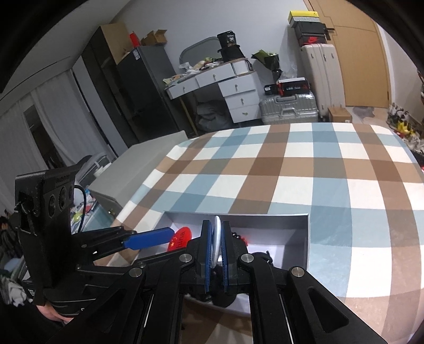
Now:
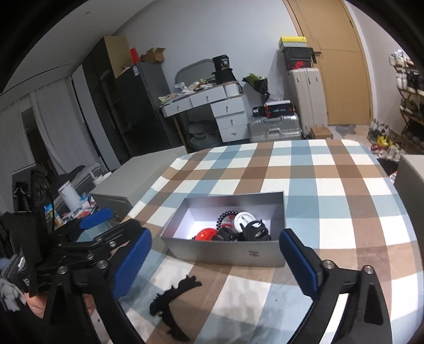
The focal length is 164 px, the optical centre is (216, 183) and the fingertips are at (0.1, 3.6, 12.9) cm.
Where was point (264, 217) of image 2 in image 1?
[276, 243]
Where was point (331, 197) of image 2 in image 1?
[367, 211]
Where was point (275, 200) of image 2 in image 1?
[295, 225]
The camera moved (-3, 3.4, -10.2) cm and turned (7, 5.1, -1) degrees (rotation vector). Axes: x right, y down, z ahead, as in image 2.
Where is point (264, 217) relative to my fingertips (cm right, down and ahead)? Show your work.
In image 1: (276, 243)
Lens distortion: significant, but it mostly cancels in the depth
With the camera's turn undone = (276, 243) rotated by (-7, -5.1, 1) degrees = (261, 266)
Shift in y = 266 - 217 = 49 px
Pixels from centre = 266 - 183 = 83 px
Depth = (focal length * move down - pixels from centre * move ahead) / shift = (164 * 3.4 - 83 * (-10.2)) / 49 = (557.6 - (-846.6)) / 49 = 1404.2 / 49 = 28.7 cm
Right of the camera ~ 8.7 cm
Down from the camera ~ 6.3 cm
Offset = (right, down, depth) - fingertips = (8.7, 6.3, 28.7) - (0.1, 3.6, 12.9) = (8.6, 2.7, 15.8) cm
Would the fingertips close on that exact spot? no
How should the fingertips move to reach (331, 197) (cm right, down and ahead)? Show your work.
In image 1: (367, 211)
Lens distortion: too large to triangulate
Depth by eye ~ 26.8 cm
Right of the camera ~ 23.0 cm
Down from the camera ~ 2.7 cm
Offset = (right, down, depth) - fingertips = (23.0, 2.7, 26.8) - (0.1, 3.6, 12.9) = (22.9, -0.9, 13.9) cm
Would the fingertips close on that exact spot? no
